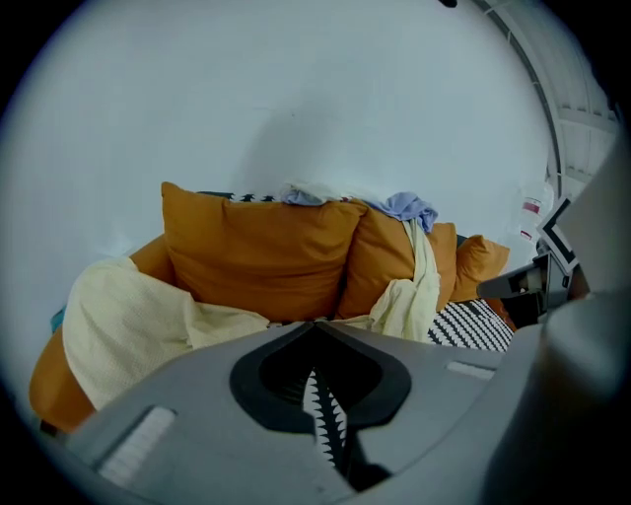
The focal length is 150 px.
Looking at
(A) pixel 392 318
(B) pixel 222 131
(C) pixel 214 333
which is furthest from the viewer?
(B) pixel 222 131

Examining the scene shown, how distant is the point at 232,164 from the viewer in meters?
0.41

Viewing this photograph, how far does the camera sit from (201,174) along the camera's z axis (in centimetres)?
40.4

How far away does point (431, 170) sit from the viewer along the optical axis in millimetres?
482

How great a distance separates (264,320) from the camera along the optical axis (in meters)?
0.31

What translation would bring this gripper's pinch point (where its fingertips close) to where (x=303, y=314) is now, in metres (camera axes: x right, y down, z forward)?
(-0.038, 0.115, 0.264)

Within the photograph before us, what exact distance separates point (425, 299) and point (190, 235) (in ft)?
1.85

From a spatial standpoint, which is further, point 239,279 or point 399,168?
point 399,168

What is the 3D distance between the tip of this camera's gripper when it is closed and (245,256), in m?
0.24

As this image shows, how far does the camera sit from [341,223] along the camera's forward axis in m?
0.33

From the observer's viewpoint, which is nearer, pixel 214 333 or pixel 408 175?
pixel 214 333

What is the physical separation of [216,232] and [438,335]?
0.70 meters

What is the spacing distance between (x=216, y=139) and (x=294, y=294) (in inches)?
21.05

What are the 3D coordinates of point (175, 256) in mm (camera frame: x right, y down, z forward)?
(-340, 16, 286)

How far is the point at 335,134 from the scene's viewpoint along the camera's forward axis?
0.41 meters

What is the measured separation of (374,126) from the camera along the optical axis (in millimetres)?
399

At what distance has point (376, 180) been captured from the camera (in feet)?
1.59

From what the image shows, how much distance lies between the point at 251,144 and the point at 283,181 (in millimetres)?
159

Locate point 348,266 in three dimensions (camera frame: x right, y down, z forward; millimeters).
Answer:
(86, 42, 368)

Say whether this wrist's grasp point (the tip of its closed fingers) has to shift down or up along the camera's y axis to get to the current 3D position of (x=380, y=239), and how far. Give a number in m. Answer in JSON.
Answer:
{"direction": "up", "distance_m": 0.079}

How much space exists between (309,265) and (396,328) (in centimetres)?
23.4

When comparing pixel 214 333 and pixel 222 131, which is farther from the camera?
pixel 222 131

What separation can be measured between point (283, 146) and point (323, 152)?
129 millimetres

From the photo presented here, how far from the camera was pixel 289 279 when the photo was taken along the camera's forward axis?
33.7 cm

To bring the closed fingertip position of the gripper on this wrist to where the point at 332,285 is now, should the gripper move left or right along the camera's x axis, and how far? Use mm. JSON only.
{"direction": "right", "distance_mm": 40}

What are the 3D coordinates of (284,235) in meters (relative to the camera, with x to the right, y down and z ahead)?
(-0.063, -0.032, 0.311)

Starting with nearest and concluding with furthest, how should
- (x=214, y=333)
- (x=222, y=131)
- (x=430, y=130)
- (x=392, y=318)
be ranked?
(x=214, y=333) < (x=392, y=318) < (x=222, y=131) < (x=430, y=130)
